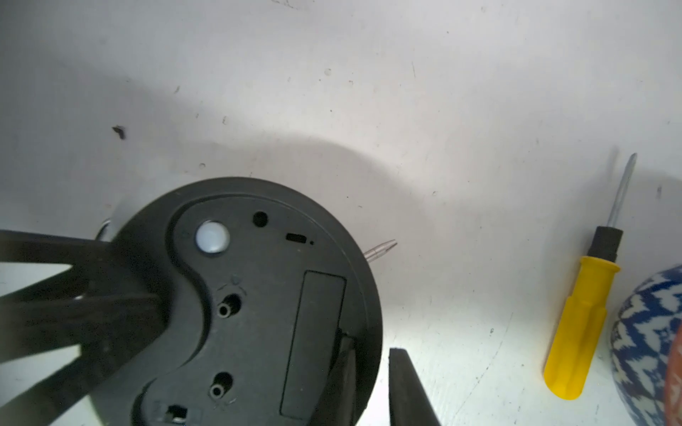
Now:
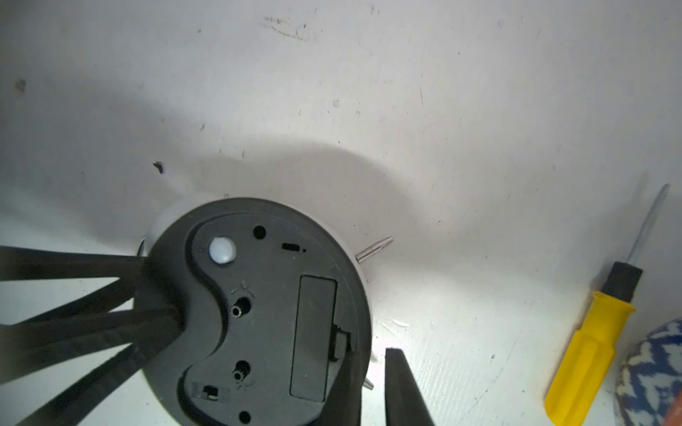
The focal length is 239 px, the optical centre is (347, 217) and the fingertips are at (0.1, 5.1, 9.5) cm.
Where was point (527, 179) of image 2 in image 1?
[514, 152]
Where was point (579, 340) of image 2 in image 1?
[571, 306]
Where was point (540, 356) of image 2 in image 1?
[536, 326]
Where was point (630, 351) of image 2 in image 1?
[621, 307]
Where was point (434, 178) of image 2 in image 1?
[425, 155]
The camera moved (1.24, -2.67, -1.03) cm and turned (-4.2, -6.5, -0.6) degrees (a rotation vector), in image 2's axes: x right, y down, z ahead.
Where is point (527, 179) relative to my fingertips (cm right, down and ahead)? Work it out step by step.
In image 1: (514, 152)
Lens distortion: small
Corrected for the turn = (514, 152) rotated by (4.2, 6.5, 0.6) degrees = (564, 128)
Parallax in y = 128 - 179 = -51 px
Pixels from centre = 128 - 217 = -89 px
Depth = (focal length * move down - pixels from centre * move ahead) / parallax = (239 * (-2.67) - (-89) * (-1.03)) / (-51) = (-638.13 - 91.67) / (-51) = -729.8 / (-51) = 14.3 cm
Right of the camera = (x - centre x) * depth / focal length = (527 - 347) * 14.3 / 239 = 10.8 cm
Down from the camera = (y - centre y) * depth / focal length = (179 - 217) * 14.3 / 239 = -2.3 cm
Offset = (right, down, depth) - fingertips = (10.8, -2.3, 14.3) - (0.1, 5.1, 9.5) = (10.7, -7.4, 4.8) cm
Would the fingertips close on that exact spot? no
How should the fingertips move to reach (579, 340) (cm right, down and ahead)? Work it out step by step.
In image 1: (571, 306)
Lens distortion: small
Corrected for the turn = (571, 306) rotated by (4.2, 6.5, 0.6) degrees = (620, 299)
Parallax in x = 620 - 579 = 41 px
Pixels from centre = 620 - 347 = 273 px
Depth = (focal length * move right - pixels from centre * move ahead) / parallax = (239 * 1.24 - 273 * (-1.03)) / 41 = (296.36 - (-281.19)) / 41 = 577.55 / 41 = 14.1 cm
Right of the camera: about 13.7 cm
Down from the camera: about 6.8 cm
Offset = (right, down, depth) - fingertips = (13.7, 6.8, 14.1) - (0.1, 5.1, 9.5) = (13.6, 1.7, 4.6) cm
Would the fingertips close on that exact spot? no
